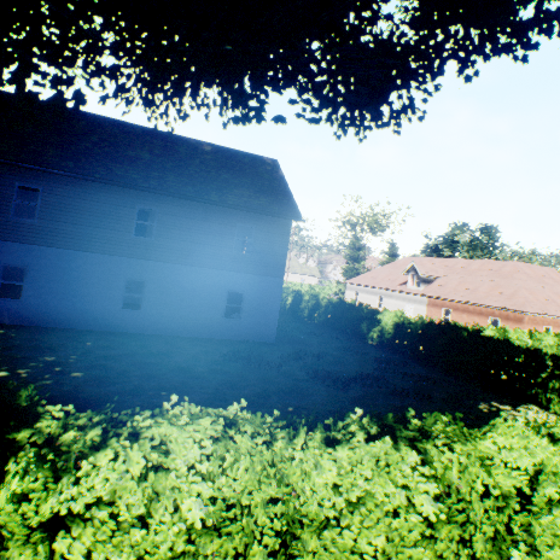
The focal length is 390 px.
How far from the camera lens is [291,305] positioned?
3638cm

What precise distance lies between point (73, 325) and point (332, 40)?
16.0m

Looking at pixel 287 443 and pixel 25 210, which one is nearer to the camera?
pixel 287 443

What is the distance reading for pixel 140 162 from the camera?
63.3ft

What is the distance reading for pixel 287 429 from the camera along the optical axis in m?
4.87

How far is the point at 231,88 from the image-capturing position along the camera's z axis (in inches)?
246

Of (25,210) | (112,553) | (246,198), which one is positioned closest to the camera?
(112,553)

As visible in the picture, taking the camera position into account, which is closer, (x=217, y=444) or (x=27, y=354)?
(x=217, y=444)

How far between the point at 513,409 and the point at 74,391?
605 inches

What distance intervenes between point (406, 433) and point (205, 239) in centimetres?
1577

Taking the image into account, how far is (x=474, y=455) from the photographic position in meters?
5.09

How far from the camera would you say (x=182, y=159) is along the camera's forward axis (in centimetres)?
2113

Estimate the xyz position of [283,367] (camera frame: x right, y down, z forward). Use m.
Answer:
(0.10, 3.56, 16.44)

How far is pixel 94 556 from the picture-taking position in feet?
11.6

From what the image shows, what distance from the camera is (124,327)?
18395 mm

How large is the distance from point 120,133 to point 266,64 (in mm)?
17795

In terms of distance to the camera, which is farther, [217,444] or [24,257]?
[24,257]

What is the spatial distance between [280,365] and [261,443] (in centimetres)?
1151

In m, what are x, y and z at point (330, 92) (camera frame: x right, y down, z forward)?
(1.20, -4.56, 9.00)

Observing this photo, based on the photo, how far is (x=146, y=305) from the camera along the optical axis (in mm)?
18670

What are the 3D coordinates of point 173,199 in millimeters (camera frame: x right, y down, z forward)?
(-5303, -4007, 18668)

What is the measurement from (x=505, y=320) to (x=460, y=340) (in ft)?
47.4

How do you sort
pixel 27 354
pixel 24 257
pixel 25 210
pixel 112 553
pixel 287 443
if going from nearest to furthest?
1. pixel 112 553
2. pixel 287 443
3. pixel 27 354
4. pixel 24 257
5. pixel 25 210
